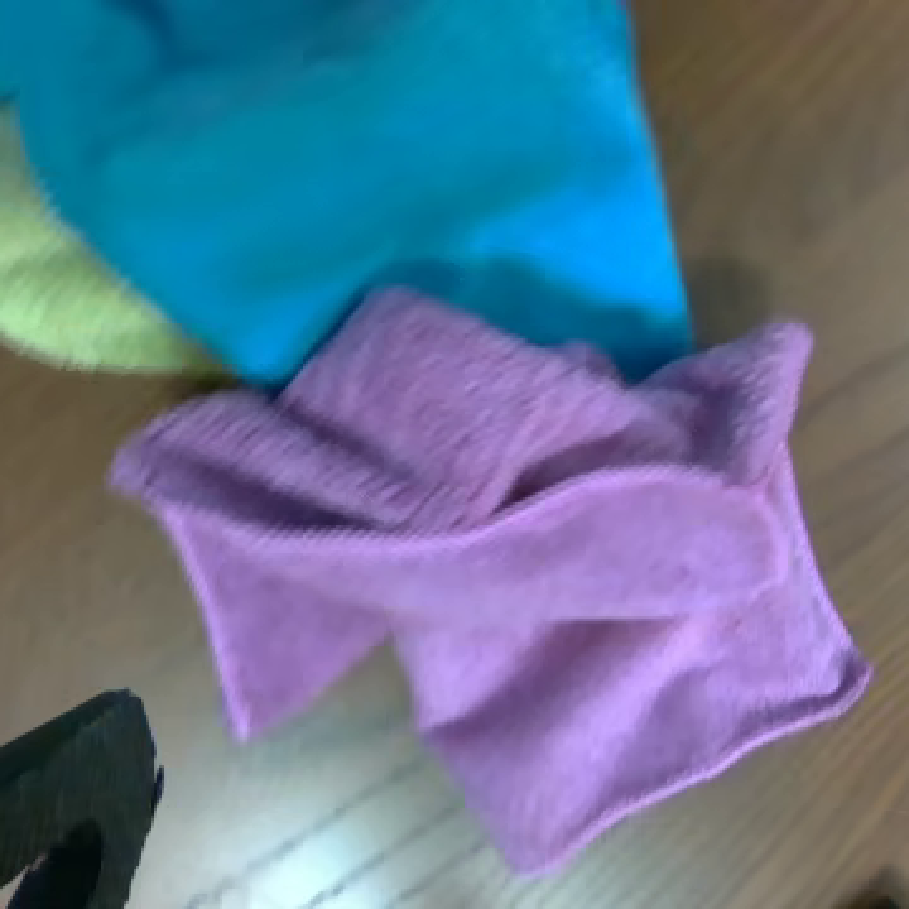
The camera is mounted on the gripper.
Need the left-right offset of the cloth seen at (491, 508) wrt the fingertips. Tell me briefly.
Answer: Taken left-right from the claw, the cloth seen at (491, 508) is located 1.1 cm left.
